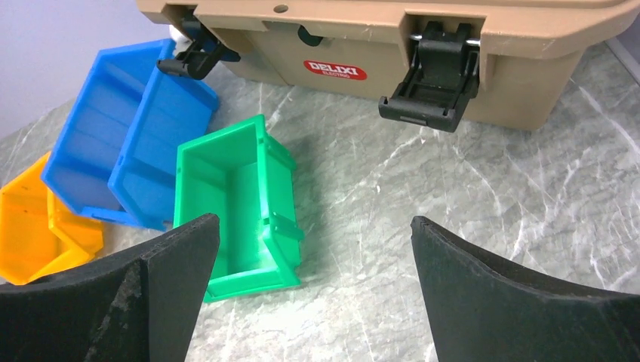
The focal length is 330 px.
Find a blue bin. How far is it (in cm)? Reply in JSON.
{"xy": [143, 109], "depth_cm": 39.1}
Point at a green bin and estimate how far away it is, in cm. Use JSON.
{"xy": [236, 166], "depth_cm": 43.7}
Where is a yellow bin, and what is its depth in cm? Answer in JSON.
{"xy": [54, 229], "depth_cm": 43.8}
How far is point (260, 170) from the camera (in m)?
0.332
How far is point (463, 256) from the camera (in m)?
0.092
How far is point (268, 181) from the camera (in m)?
0.329
